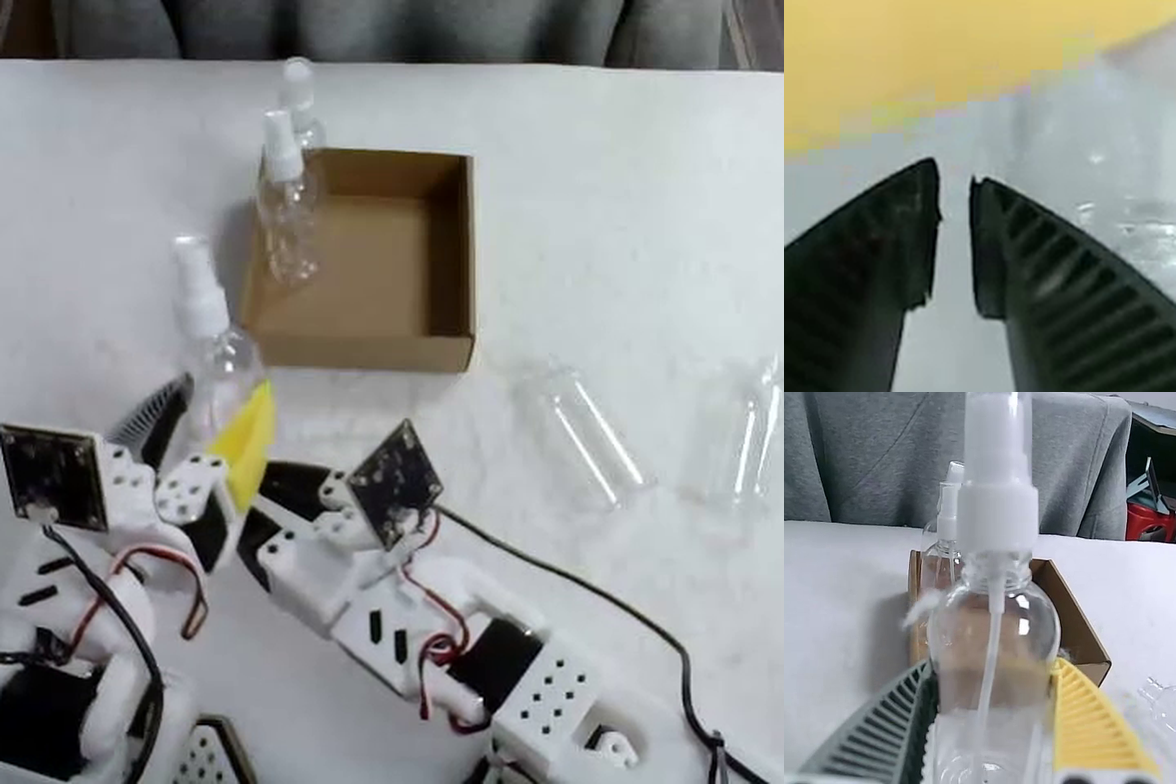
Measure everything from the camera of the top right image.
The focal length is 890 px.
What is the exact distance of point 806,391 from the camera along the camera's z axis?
0.319 feet

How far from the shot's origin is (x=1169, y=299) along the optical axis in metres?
0.110

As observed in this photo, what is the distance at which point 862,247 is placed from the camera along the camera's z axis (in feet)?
0.397

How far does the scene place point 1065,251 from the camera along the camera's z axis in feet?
0.398

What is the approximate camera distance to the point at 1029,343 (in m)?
0.109

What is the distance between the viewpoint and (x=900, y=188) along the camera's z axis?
0.435 feet

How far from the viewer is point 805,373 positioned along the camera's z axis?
9.9 cm

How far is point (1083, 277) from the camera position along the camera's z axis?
11.6 centimetres
